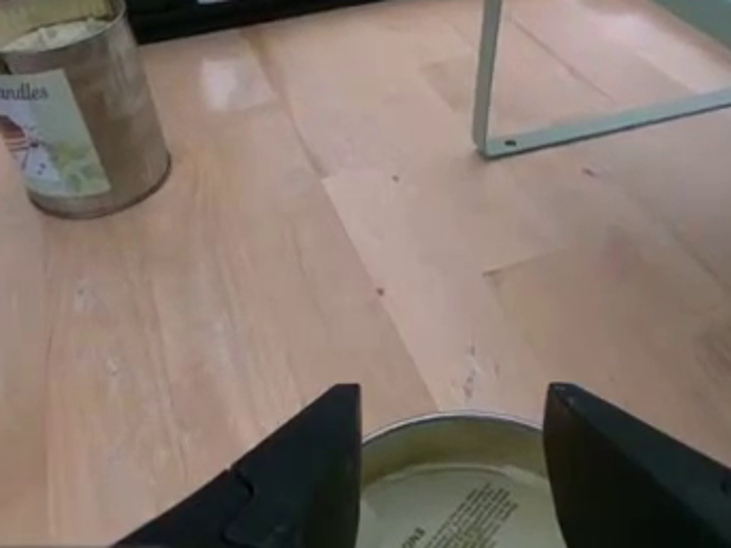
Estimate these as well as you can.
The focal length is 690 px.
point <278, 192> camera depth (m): 0.357
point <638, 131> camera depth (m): 0.382
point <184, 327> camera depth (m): 0.291
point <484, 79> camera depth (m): 0.343
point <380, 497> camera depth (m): 0.150
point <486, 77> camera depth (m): 0.340
